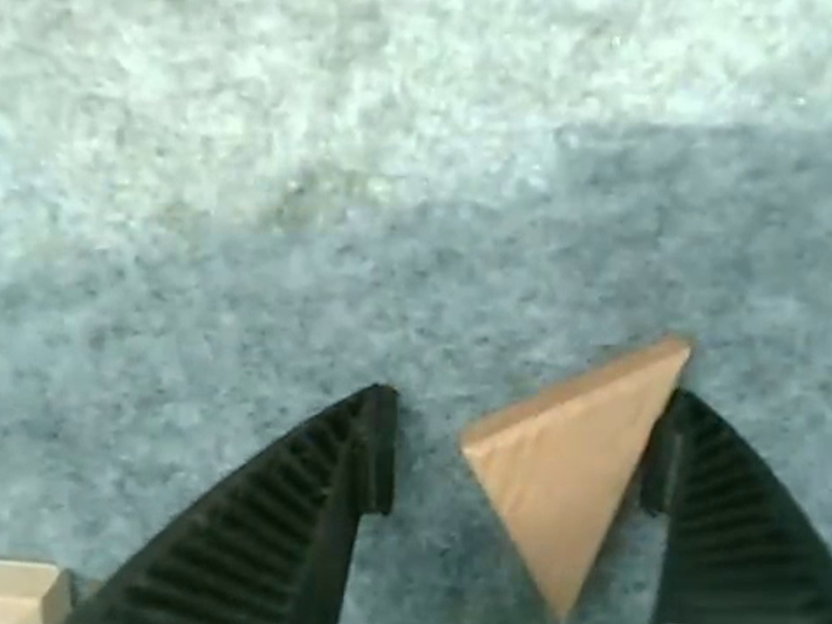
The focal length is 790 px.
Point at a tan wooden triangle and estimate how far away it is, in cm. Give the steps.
Pixel: (553, 457)
Edges: (485, 418), (629, 484)
Apparent size = √((629 - 485)² + (484 - 418)²) = 158 px
Real size ≈ 2.1 cm
Depth = focal length × real size / apparent size = 790 × 2.1 / 158 = 10.5 cm
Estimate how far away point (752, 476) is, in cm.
9.7
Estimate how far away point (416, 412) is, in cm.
11.4
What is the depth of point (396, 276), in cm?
10.6
